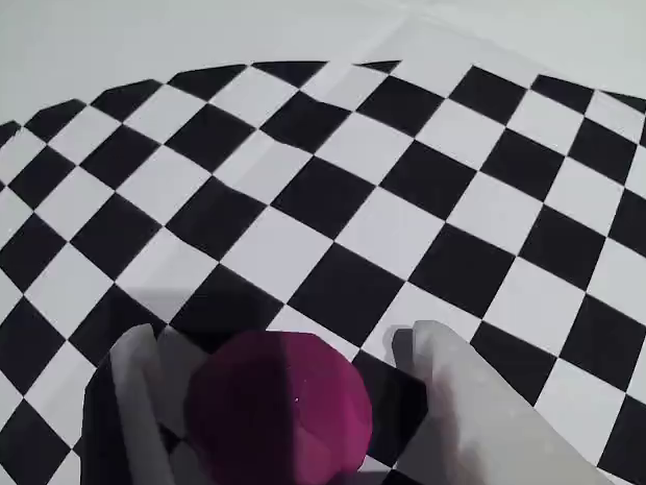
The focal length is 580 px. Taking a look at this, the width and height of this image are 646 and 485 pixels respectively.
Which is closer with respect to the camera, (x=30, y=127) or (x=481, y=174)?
(x=481, y=174)

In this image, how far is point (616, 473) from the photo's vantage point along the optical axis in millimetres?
101

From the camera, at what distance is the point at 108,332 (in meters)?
0.129

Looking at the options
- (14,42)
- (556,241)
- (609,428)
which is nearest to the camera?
(609,428)

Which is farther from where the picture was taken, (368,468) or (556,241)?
(556,241)

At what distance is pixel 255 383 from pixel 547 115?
0.405 ft

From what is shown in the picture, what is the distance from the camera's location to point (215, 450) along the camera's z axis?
0.089 m

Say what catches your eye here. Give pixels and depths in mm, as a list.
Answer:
- small magenta-pink ball (279, 413): 87 mm

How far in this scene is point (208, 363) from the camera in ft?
0.314

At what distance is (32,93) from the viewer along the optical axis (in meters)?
0.183

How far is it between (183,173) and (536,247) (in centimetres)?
9.6

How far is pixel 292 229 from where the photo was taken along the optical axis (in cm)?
14.2

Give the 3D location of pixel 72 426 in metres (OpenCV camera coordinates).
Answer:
(-0.060, 0.043, 0.115)

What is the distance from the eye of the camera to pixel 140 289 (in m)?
0.135

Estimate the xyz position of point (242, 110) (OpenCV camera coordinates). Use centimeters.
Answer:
(-2.5, -4.0, 16.7)

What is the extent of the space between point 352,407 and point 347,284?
44 millimetres

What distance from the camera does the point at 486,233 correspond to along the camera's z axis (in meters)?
0.139

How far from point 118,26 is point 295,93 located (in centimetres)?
9.1
